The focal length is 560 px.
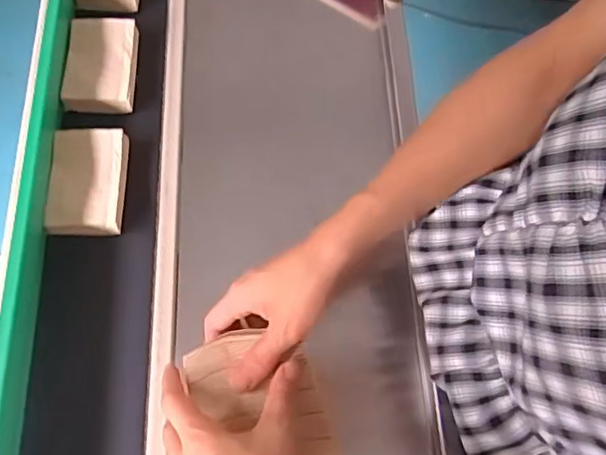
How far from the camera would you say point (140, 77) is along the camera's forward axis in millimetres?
607

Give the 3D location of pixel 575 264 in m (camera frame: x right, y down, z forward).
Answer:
(0.132, 0.018, 0.282)

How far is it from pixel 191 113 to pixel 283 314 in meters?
0.934

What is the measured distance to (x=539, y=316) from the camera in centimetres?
30.2

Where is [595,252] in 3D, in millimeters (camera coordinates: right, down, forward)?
(134, 11, 268)

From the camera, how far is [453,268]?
0.464 metres

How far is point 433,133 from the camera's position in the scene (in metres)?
0.429

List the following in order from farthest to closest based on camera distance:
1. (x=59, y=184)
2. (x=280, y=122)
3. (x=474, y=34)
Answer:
1. (x=474, y=34)
2. (x=280, y=122)
3. (x=59, y=184)

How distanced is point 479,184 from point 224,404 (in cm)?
25.8

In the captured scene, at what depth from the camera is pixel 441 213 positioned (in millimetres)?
454

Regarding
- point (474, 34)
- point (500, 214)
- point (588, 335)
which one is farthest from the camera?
point (474, 34)

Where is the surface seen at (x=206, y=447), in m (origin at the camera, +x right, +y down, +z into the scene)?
(-0.064, 0.145, 0.375)

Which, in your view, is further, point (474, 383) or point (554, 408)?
point (474, 383)

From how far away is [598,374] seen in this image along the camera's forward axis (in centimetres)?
27.1

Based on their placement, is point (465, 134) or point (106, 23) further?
point (106, 23)

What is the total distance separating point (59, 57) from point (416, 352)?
487 mm

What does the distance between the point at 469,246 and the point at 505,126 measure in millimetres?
94

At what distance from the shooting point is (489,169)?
446mm

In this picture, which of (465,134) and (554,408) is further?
(465,134)

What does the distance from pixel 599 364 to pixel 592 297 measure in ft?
0.098

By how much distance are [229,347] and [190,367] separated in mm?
35

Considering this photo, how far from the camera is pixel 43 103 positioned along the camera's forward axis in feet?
1.748

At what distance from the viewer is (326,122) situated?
4.756ft
